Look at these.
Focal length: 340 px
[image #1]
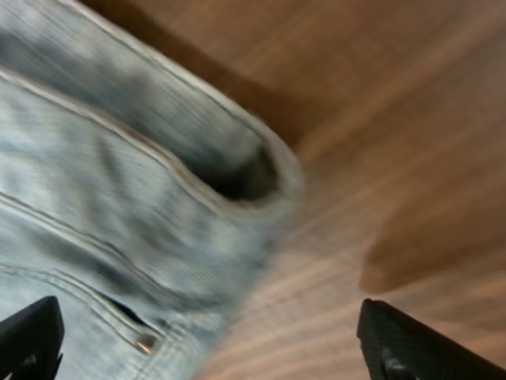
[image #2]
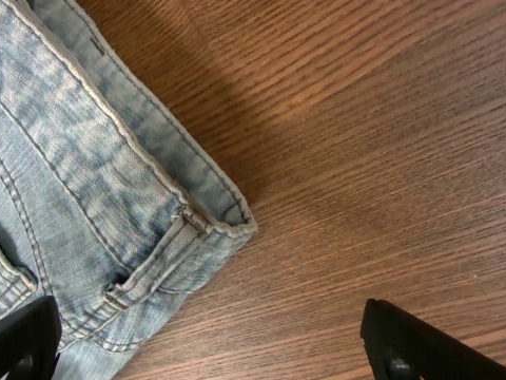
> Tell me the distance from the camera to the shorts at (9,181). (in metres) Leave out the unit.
0.15
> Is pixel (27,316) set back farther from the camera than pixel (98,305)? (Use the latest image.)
nope
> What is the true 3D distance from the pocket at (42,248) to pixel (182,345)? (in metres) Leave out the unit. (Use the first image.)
0.06
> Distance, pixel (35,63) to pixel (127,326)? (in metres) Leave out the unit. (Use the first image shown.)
0.10
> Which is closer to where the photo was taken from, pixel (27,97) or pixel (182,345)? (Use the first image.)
pixel (27,97)
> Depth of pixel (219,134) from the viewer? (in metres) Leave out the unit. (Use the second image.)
0.15
